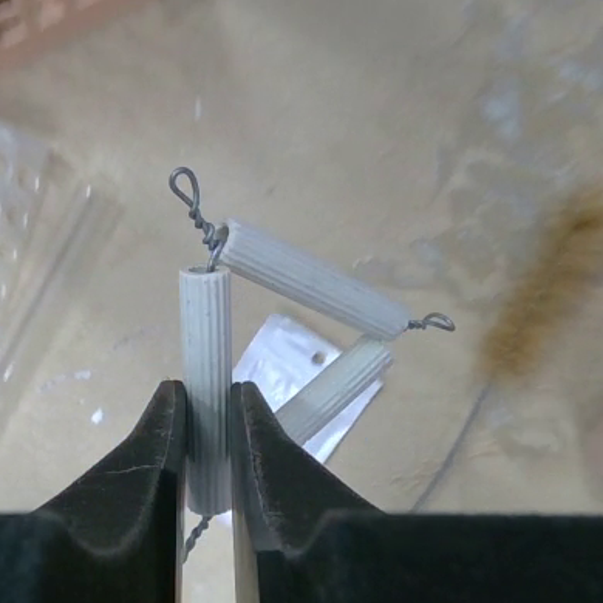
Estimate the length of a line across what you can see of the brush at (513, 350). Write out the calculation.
Physical size ≈ 2.6 cm
Edges: (484, 335), (539, 364)
Apparent size = √((539 - 484)² + (364 - 335)²) = 62 px
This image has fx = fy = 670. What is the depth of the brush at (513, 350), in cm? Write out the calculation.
Distance from the camera = focal length · physical size / apparent size = 670 · 2.6 / 62 = 28.1 cm
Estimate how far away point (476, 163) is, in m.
0.299
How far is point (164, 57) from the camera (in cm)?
32.6
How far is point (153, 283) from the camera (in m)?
0.326
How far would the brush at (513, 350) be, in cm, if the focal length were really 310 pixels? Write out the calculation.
Distance from the camera = focal length · physical size / apparent size = 310 · 2.6 / 62 = 13.0 cm
